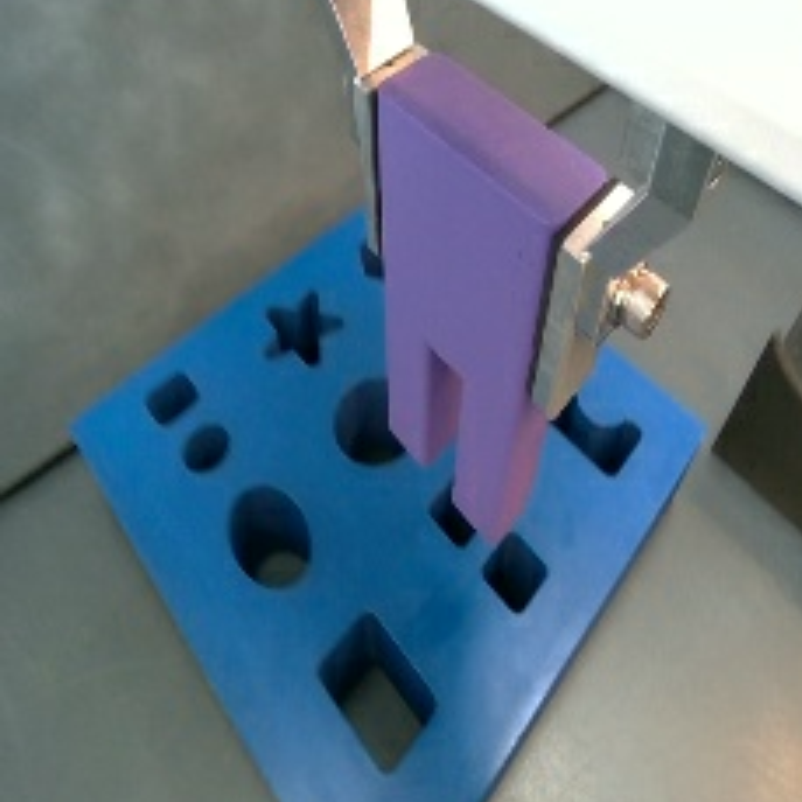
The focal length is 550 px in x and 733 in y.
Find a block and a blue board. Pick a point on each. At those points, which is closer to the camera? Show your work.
Block: at (481, 197), depth ≈ 12.0 cm
Blue board: at (379, 660), depth ≈ 25.4 cm
Depths: 12.0 < 25.4
Closer to the camera: block
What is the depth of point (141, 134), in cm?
32.8
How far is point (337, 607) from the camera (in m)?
0.23
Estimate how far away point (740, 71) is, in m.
0.07
